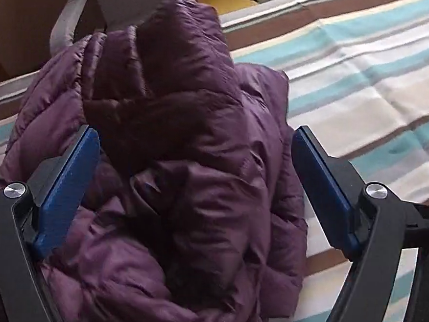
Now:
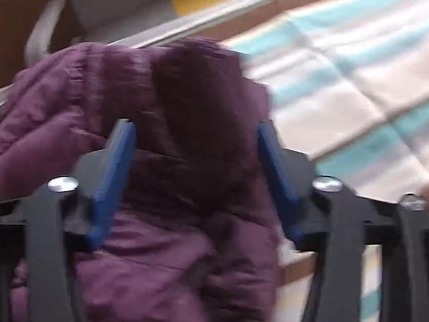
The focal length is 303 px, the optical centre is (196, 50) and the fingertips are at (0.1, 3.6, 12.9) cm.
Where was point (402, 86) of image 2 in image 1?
[423, 96]
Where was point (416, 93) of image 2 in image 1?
out of view
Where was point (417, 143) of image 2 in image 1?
out of view
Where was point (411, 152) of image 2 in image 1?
out of view
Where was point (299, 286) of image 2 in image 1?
[324, 277]
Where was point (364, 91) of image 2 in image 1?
[389, 99]
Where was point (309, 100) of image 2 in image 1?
[338, 104]
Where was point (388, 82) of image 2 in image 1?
[411, 92]
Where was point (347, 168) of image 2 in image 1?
[371, 169]
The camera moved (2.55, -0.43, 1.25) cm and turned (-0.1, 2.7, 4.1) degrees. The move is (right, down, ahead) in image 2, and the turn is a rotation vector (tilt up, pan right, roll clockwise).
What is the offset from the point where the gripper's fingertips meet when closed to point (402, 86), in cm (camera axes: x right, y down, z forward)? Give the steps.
Match in image 1: (423, 96)
Lens distortion: too large to triangulate
Depth by eye ≈ 24.5 cm
Right of the camera ≈ 20.2 cm
Down from the camera ≈ 3.5 cm
From the fingertips = (right, down, depth) − fingertips = (20.2, 3.5, 24.5) − (0.1, 3.6, 12.9) = (20.1, -0.1, 11.6) cm
Would closing now pinch that exact spot? no
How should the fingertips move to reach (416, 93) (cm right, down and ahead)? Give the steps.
Match in image 1: out of view, so can't triangulate
Depth by eye ≈ 23.1 cm
Right of the camera ≈ 21.0 cm
Down from the camera ≈ 4.2 cm
From the fingertips = (right, down, depth) − fingertips = (21.0, 4.2, 23.1) − (0.1, 3.6, 12.9) = (20.9, 0.6, 10.2) cm
Would closing now pinch that exact spot? no
